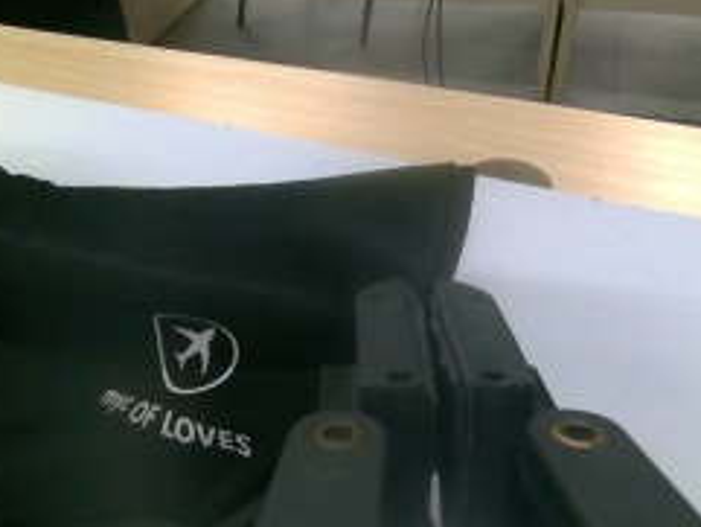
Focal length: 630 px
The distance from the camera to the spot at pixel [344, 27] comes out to 181.4 centimeters.
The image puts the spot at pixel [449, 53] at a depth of 166.3 centimeters.
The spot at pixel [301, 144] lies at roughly 33.7 centimeters from the camera.
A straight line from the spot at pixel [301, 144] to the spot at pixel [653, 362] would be 20.1 centimeters long.
